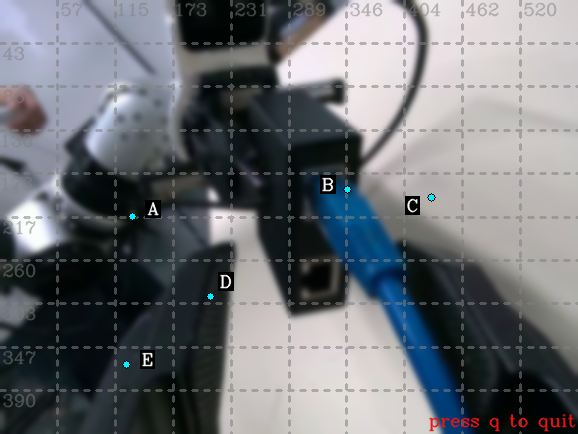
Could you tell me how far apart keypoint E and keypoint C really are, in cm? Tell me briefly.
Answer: Straight line: 24.7 cm.
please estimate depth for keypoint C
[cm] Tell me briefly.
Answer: Depth: 27.1 cm.
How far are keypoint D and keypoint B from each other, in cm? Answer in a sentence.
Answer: They're about 4.9 cm apart.
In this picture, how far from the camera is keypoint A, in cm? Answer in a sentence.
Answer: It's 30.1 cm away.
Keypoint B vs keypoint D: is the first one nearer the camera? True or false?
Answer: False
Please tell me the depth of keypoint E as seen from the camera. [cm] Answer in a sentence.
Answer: Its depth is about 6.1 cm.
